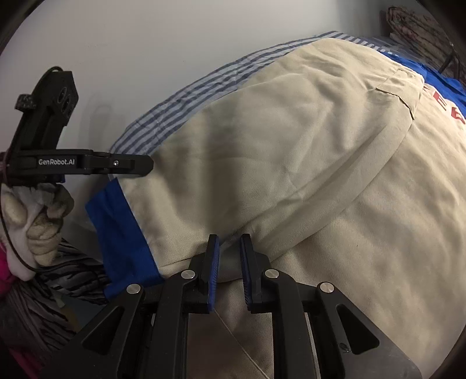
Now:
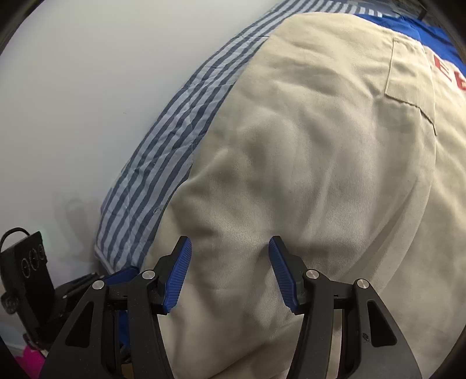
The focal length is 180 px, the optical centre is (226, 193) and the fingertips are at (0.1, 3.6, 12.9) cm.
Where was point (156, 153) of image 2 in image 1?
[201, 92]
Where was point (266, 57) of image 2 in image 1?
[301, 52]
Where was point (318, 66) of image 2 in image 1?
[334, 63]
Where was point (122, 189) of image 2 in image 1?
[159, 110]
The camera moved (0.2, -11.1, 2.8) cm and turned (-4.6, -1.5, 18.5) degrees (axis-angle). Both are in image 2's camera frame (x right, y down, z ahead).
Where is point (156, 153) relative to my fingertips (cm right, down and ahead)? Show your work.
Same point in image 1: (201, 92)
Lens distortion: too large to triangulate
Estimated depth: about 21.5 cm
Right of the camera: about -8.9 cm
Down from the camera: about -5.2 cm
Offset = (right, down, depth) - fingertips = (-8.9, -5.2, 21.5) - (0.1, 3.6, 12.9) = (-9.0, -8.8, 8.6) cm
Would the fingertips close on that exact spot? no
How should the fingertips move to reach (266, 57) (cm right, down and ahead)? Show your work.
Same point in image 1: (301, 52)
Lens distortion: too large to triangulate
Estimated depth: about 14.6 cm
Right of the camera: about 4.2 cm
Down from the camera: about -14.4 cm
Offset = (right, down, depth) - fingertips = (4.2, -14.4, 14.6) - (0.1, 3.6, 12.9) = (4.1, -18.0, 1.7) cm
Would the fingertips close on that exact spot? no
